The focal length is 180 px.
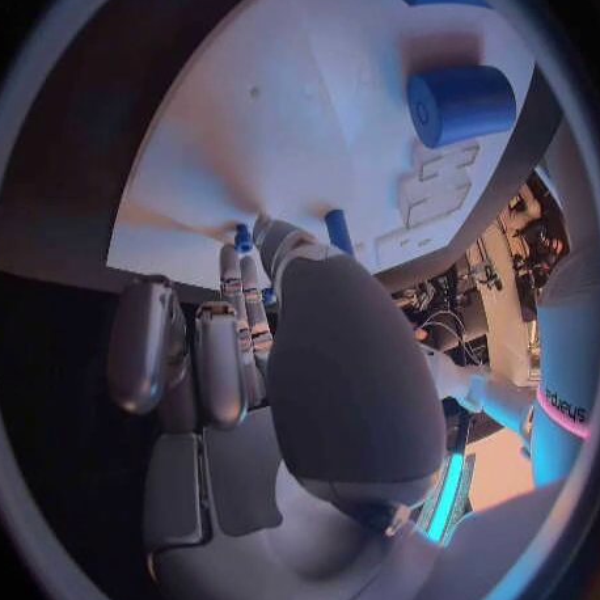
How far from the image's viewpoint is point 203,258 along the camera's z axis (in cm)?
16.4

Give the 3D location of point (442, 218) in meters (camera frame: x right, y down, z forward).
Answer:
(0.187, -0.086, 0.180)

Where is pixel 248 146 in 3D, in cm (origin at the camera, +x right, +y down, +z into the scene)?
(-2.5, -6.2, 7.3)

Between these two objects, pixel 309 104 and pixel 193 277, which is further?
pixel 193 277

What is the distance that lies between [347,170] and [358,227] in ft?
0.256

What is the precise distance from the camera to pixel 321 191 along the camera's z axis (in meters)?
0.116

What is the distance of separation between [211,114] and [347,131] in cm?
7.2

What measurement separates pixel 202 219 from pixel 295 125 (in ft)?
0.260

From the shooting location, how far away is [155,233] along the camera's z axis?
112 mm

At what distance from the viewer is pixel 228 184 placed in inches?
3.52

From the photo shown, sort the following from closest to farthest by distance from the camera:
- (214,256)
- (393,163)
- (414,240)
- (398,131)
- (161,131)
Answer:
1. (161,131)
2. (398,131)
3. (393,163)
4. (214,256)
5. (414,240)

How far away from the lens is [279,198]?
0.368ft

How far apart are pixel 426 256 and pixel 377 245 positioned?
0.198 m

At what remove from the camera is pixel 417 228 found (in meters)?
0.188

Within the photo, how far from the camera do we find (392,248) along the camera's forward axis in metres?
0.231

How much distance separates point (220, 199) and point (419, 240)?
260 mm

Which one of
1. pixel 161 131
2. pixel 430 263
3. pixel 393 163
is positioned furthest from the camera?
pixel 430 263

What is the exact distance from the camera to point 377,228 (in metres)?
0.187

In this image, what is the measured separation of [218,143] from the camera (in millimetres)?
66

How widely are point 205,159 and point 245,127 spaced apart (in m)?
0.025

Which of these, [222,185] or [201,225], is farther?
[201,225]

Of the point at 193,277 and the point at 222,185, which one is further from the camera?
the point at 193,277

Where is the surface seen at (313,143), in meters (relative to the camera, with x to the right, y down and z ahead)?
(0.008, -0.069, 0.083)
